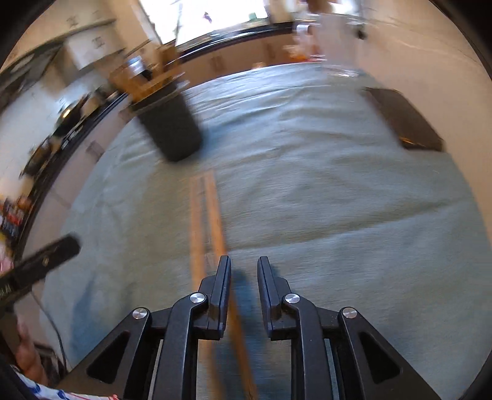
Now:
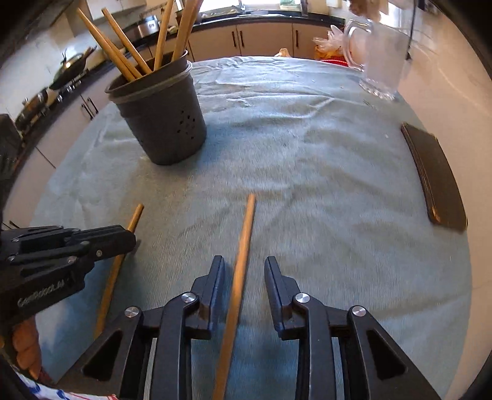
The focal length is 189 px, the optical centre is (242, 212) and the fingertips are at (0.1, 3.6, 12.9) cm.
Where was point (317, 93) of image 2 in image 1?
[288, 87]
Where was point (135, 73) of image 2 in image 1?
[144, 94]
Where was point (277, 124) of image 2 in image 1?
[258, 115]
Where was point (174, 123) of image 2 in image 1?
[180, 125]
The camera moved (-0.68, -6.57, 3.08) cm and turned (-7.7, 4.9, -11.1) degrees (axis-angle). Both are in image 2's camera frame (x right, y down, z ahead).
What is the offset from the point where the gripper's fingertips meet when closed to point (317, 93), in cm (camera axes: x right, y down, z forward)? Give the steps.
Match in image 1: (288, 87)
Lens distortion: too large to triangulate
Depth ≈ 22.5 cm
Right of the camera ≈ 11.1 cm
Down from the camera ≈ -17.7 cm
From the fingertips = (right, down, depth) - fingertips = (11.1, -17.7, 22.5) - (0.1, 3.6, 12.9) = (11.0, -21.3, 9.6) cm
Between the fingers? no
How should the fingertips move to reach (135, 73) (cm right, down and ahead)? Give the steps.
Match in image 1: (144, 94)
Lens distortion: too large to triangulate
Depth ≈ 12.6 cm
Right of the camera ≈ -10.6 cm
Down from the camera ≈ -13.8 cm
From the fingertips = (right, down, depth) - fingertips = (-10.6, -13.8, 12.6) - (0.1, 3.6, 12.9) = (-10.7, -17.4, -0.3) cm
Between the fingers? no
